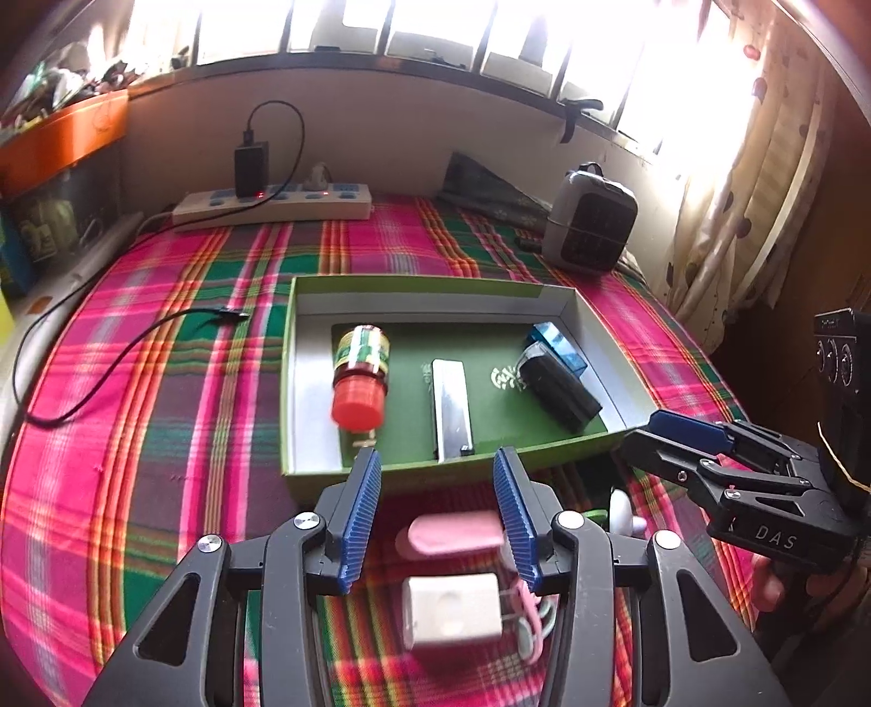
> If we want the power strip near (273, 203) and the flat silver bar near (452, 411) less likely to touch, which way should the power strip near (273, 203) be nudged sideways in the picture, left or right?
Left.
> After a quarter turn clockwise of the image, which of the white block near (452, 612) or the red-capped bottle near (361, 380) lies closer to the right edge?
The red-capped bottle.
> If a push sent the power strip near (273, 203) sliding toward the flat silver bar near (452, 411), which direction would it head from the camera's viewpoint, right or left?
Right.
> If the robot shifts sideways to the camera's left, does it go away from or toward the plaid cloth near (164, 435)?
Toward.
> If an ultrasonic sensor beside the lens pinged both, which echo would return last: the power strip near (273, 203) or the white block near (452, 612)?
The power strip.
